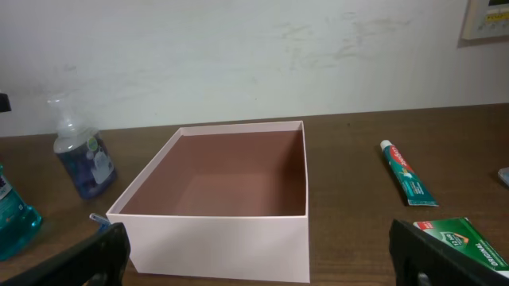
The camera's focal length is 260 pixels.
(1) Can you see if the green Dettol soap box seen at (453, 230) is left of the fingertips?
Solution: No
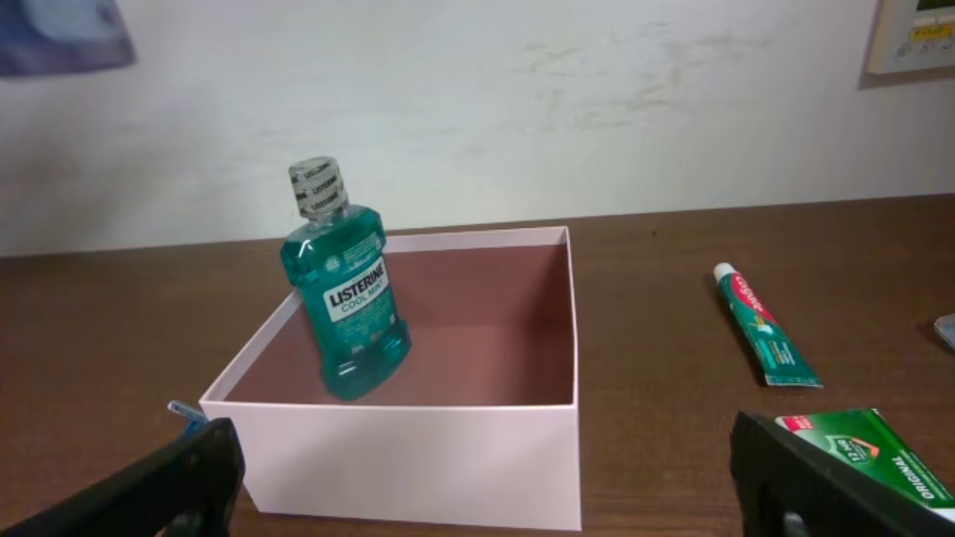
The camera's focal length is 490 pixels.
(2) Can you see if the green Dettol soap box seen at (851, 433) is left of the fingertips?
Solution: No
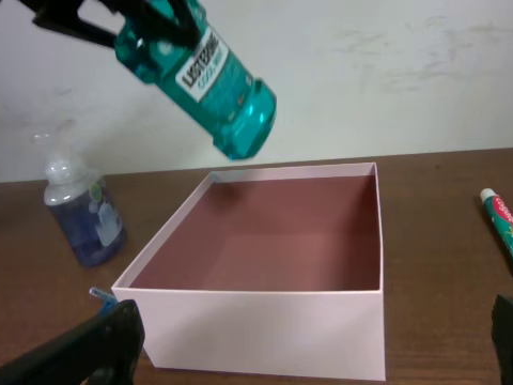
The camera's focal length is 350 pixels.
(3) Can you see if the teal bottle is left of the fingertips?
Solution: Yes
